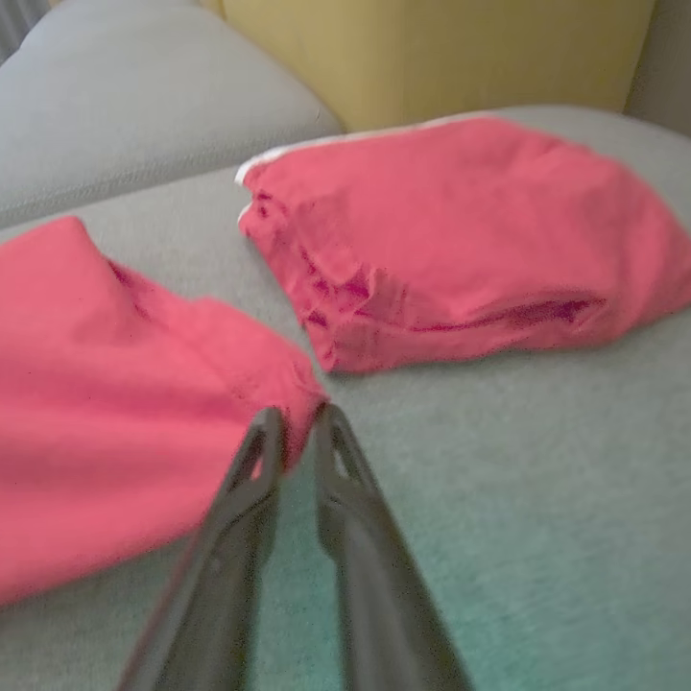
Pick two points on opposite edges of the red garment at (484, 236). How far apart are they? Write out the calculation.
True span ≈ 17.0 cm
Edges: (267, 261), (671, 215)
Apparent span = √((671 − 267)² + (261 − 215)²) = 407 px
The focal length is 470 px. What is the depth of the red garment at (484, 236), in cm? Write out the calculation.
Distance = focal length × true span ÷ apparent span = 470 × 17.0 ÷ 407 = 19.6 cm
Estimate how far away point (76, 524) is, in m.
0.132
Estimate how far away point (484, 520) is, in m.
0.142
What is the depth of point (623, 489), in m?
0.142
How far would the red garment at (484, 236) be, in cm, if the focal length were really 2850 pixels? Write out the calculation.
Distance = focal length × true span ÷ apparent span = 2850 × 17.0 ÷ 407 = 119.0 cm
